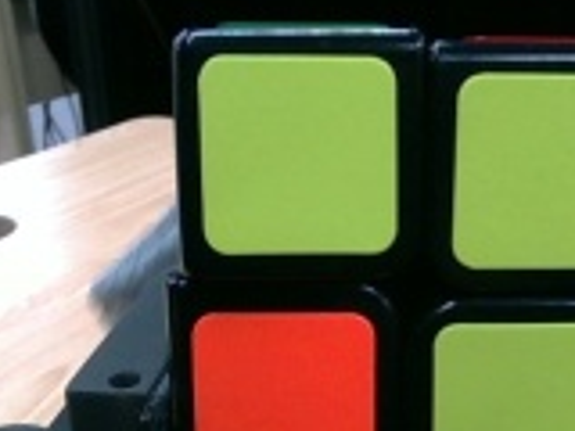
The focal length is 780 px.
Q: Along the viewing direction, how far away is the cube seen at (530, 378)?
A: I'd estimate 6.9cm.
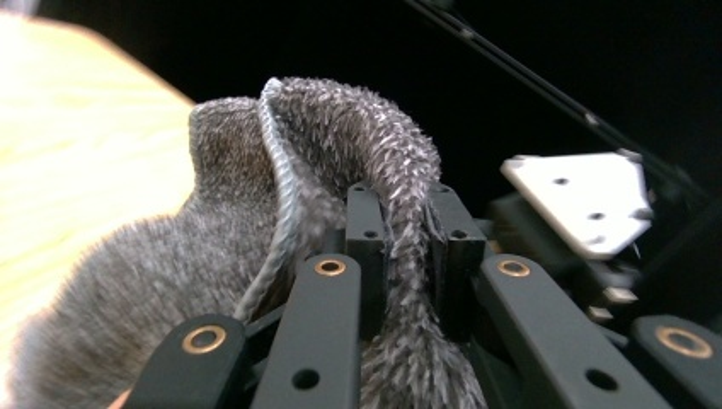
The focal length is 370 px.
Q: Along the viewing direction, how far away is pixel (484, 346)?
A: I'd estimate 7.1cm.
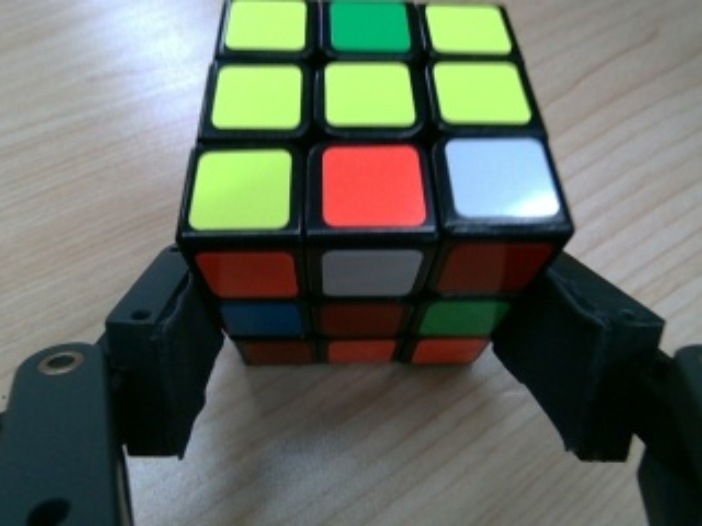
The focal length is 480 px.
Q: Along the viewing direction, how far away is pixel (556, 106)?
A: I'd estimate 16.7cm.
